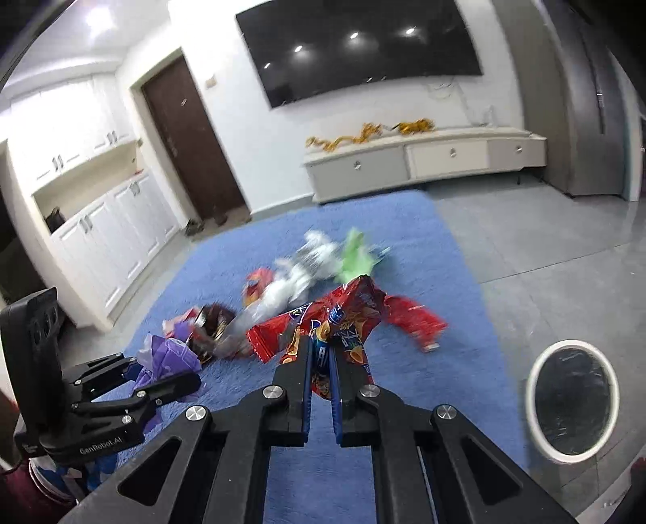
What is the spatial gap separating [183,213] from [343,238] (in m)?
2.67

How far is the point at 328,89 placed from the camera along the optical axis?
1252mm

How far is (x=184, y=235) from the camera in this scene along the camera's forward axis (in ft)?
8.22

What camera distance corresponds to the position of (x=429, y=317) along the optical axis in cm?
20.5

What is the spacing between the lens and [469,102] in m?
1.20

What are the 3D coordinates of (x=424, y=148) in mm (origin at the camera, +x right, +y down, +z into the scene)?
(647, -812, 1263)

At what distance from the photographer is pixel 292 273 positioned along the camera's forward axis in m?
0.32

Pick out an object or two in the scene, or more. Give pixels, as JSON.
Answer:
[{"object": "red snack bag", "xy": [343, 319]}, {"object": "white-rimmed bin", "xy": [573, 407]}]

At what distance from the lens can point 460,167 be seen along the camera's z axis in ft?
4.27

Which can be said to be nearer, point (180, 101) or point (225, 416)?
point (225, 416)

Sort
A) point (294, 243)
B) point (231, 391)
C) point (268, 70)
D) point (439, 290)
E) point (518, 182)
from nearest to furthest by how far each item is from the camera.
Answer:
point (231, 391) → point (439, 290) → point (294, 243) → point (268, 70) → point (518, 182)

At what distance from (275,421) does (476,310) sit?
230mm

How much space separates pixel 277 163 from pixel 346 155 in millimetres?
586

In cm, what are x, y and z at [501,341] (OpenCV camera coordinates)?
(56.5, 18.9, 60.1)

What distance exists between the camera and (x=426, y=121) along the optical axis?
126.2 centimetres

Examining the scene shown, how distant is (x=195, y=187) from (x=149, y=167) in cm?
62.4

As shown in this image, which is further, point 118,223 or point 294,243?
point 118,223

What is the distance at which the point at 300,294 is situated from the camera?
0.979 ft
